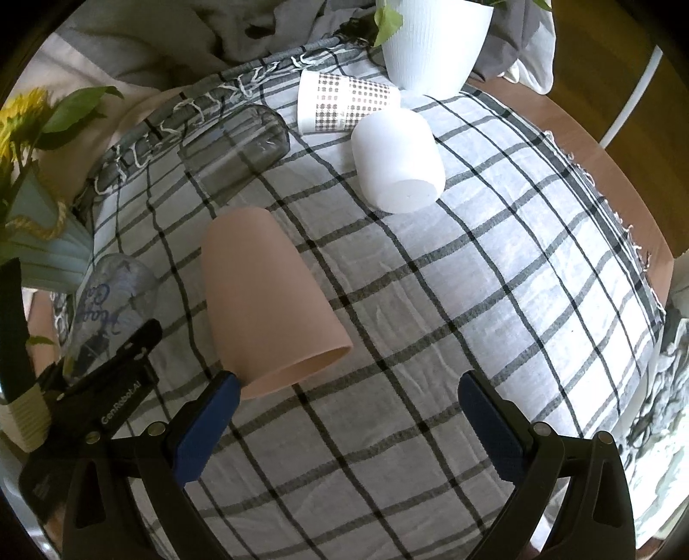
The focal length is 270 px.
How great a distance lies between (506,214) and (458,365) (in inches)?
5.69

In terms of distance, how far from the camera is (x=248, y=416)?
170mm

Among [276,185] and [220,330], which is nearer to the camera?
[220,330]

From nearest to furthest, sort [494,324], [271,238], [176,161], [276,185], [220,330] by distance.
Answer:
[220,330] < [271,238] < [494,324] < [276,185] < [176,161]

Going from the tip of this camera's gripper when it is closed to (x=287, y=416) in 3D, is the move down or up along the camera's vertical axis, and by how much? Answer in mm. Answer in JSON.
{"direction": "down", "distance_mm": 48}

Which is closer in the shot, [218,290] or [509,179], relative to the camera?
[218,290]

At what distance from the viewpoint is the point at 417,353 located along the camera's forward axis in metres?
0.177

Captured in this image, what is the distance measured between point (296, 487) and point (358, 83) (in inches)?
13.41

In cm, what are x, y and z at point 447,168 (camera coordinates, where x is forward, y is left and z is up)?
(22.2, -9.6, 12.3)

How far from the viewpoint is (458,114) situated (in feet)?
0.815

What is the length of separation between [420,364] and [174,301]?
209mm

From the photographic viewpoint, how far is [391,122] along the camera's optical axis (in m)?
0.162

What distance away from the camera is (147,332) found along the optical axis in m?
0.149

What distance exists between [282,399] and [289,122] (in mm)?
285

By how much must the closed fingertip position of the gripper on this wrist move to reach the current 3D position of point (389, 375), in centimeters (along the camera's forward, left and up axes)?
(4.5, -2.7, -1.7)

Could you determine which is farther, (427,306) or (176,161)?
(176,161)

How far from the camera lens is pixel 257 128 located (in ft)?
0.618

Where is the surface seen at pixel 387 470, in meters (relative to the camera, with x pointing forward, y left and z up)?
(0.154, -0.027, -0.121)

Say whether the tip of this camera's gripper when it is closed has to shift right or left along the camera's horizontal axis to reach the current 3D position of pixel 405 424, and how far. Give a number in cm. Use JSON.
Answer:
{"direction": "right", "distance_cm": 3.8}

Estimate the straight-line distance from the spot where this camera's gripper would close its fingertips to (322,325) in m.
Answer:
0.026

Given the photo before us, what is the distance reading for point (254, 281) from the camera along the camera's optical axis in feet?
0.427

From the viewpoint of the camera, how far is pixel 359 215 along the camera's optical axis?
0.691 feet

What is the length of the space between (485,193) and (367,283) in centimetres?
14.4

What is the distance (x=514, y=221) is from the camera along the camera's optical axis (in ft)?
0.662

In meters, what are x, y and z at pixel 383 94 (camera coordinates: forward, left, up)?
(0.194, -0.033, 0.188)

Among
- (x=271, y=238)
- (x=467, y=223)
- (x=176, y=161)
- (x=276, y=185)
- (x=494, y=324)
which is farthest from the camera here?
(x=176, y=161)

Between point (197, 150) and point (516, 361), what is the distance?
1.035 ft
